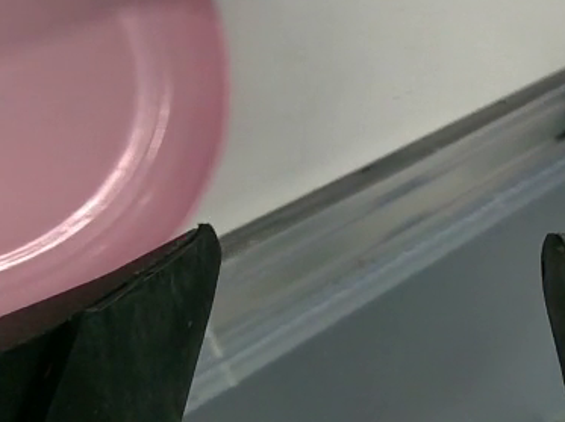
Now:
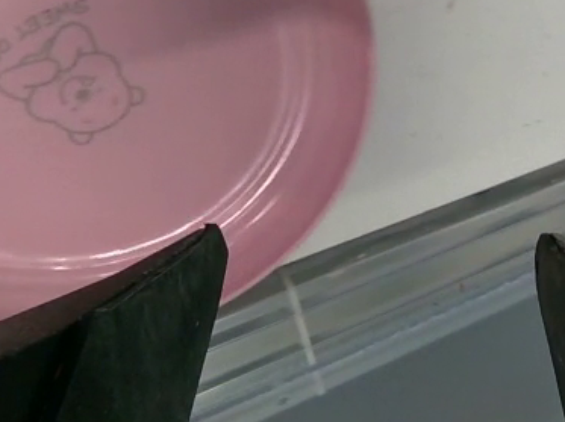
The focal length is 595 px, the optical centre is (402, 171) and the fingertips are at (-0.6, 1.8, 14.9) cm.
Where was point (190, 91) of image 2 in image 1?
[40, 91]
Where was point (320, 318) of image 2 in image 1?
[220, 309]
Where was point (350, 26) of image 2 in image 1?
[197, 14]
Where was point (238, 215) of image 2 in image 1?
[120, 211]
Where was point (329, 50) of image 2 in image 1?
[180, 40]
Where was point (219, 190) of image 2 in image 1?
[89, 188]
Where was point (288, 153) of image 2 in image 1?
[158, 144]
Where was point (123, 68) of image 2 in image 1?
out of view
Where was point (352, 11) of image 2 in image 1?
out of view
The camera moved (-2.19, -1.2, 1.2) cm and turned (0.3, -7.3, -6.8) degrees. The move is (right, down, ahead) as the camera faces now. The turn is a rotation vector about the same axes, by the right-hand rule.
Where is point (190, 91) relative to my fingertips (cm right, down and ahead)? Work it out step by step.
In image 1: (40, 91)
Lens distortion: too large to triangulate
Depth ≈ 21.8 cm
Right of the camera = (x - centre x) * depth / focal length = (190 - 402) * 21.8 / 595 = -7.8 cm
Down from the camera = (y - centre y) * depth / focal length = (91 - 171) * 21.8 / 595 = -2.9 cm
From the fingertips = (right, down, depth) - fingertips = (-7.8, -2.9, 21.8) - (-0.6, 1.8, 14.9) = (-7.2, -4.7, 6.9) cm
Between the fingers? no
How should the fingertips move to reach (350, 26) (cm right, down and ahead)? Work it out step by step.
In image 1: (197, 14)
Lens distortion: small
Without the rotation = (197, 14) rotated by (-0.3, 7.3, 6.8) degrees = (298, 4)
Parallax in x = 298 - 350 = -52 px
Pixels from centre = 298 - 402 = -104 px
Depth = (focal length * move right - pixels from centre * move ahead) / parallax = (595 * (-2.19) - (-104) * 1.2) / (-52) = (-1303.05 - (-124.8)) / (-52) = -1178.25 / (-52) = 22.7 cm
Right of the camera = (x - centre x) * depth / focal length = (350 - 402) * 22.7 / 595 = -2.0 cm
Down from the camera = (y - centre y) * depth / focal length = (26 - 171) * 22.7 / 595 = -5.5 cm
From the fingertips = (right, down, depth) - fingertips = (-2.0, -5.5, 22.7) - (-0.6, 1.8, 14.9) = (-1.4, -7.3, 7.8) cm
Between the fingers? no
